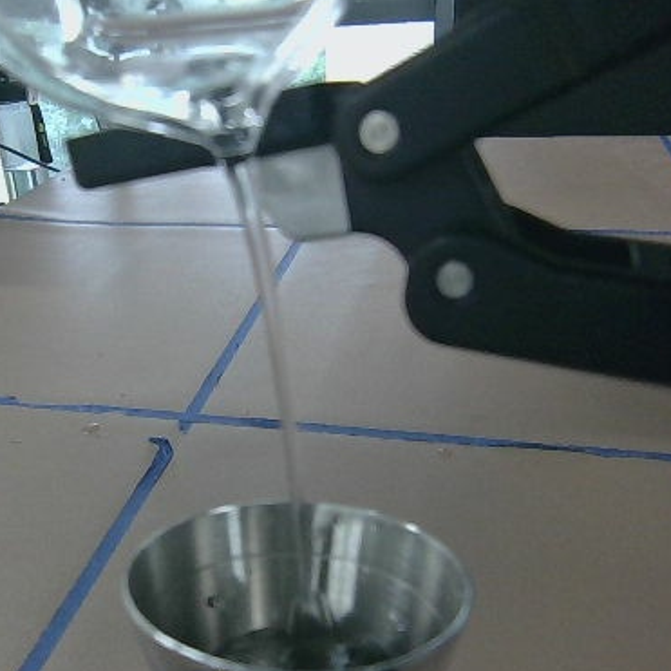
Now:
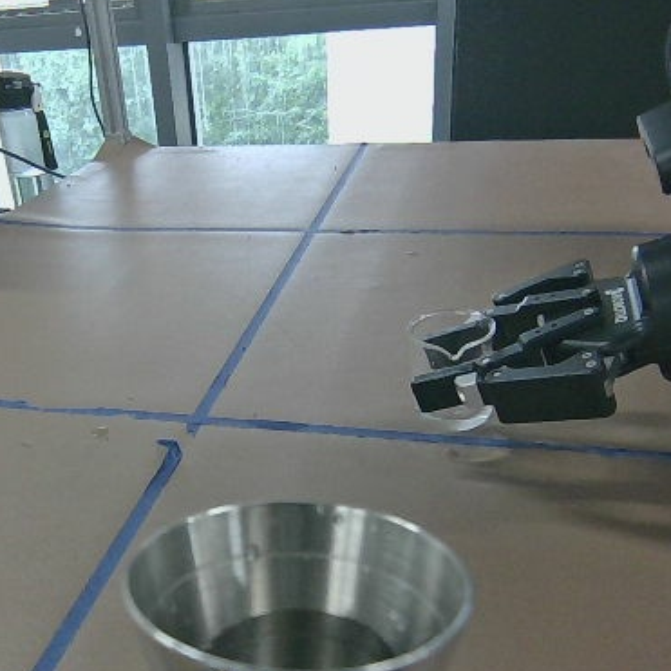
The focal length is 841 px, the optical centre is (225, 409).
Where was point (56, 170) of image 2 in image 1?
[51, 165]
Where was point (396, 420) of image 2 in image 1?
[391, 419]
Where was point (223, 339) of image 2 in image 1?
[216, 335]
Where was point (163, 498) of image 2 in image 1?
[153, 496]
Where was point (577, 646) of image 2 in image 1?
[570, 650]
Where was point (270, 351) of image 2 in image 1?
[263, 348]
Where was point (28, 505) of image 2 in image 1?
[16, 503]
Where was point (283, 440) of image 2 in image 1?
[275, 438]
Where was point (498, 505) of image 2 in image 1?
[491, 506]
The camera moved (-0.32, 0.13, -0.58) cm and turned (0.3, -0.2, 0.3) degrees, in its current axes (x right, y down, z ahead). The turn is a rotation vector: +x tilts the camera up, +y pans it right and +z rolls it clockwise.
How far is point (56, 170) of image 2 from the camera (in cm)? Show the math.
Same point in image 1: (51, 165)
Lens distortion: small
Corrected for the turn = (51, 165) rotated by (-0.3, 0.2, -0.3) degrees = (53, 171)
Shift in x = 53 - 56 = -3 px, too small to triangulate
Depth ≈ 125.2 cm
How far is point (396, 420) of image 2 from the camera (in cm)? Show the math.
Same point in image 1: (391, 419)
Lens distortion: small
Corrected for the turn = (391, 419) rotated by (-0.3, 0.2, -0.3) degrees = (394, 423)
Shift in y = 423 - 420 = 3 px, too small to triangulate
Depth ≈ 54.9 cm
